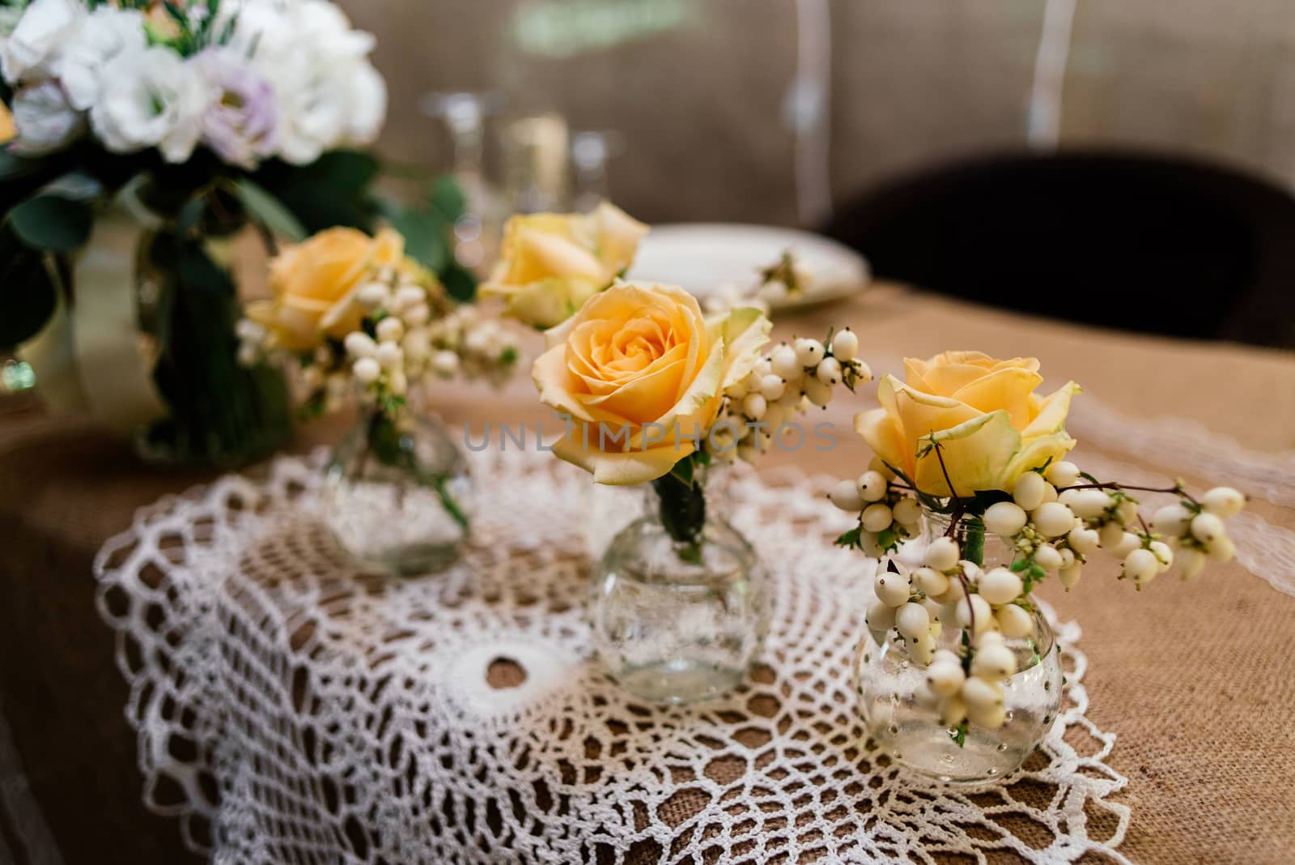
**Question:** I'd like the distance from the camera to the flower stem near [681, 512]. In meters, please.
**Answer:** The flower stem near [681, 512] sits about 0.537 m away.

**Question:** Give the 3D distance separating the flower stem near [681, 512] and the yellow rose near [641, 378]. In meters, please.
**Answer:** The distance is about 0.087 m.

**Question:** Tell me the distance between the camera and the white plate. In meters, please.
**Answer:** I'd estimate 1.023 m.

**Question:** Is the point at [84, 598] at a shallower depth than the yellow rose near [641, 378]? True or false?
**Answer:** false

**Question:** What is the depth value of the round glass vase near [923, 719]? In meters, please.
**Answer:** 0.490 m or so.

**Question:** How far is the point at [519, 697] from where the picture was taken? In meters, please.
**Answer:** I'd estimate 0.558 m.

